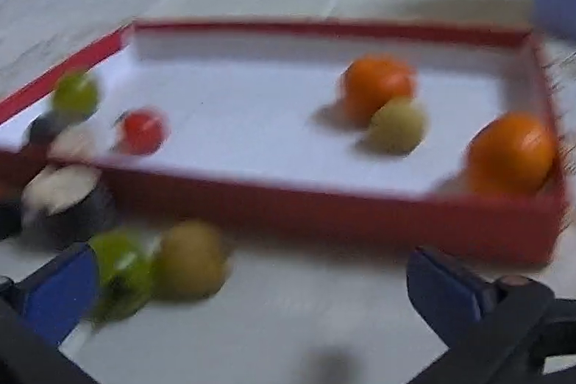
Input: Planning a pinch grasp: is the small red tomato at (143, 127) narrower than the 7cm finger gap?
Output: yes
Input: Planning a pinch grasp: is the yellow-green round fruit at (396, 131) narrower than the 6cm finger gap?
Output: yes
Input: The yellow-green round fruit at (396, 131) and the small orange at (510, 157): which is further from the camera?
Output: the yellow-green round fruit
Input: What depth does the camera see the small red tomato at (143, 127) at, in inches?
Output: 12in
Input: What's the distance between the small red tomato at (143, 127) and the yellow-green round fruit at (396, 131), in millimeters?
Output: 142mm
